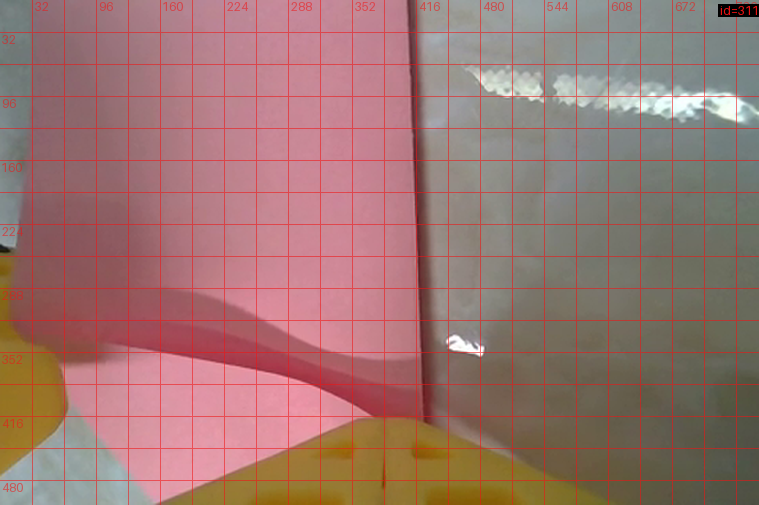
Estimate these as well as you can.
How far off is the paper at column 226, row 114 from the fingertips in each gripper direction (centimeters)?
left by 3.0, up by 3.9, forward by 4.4

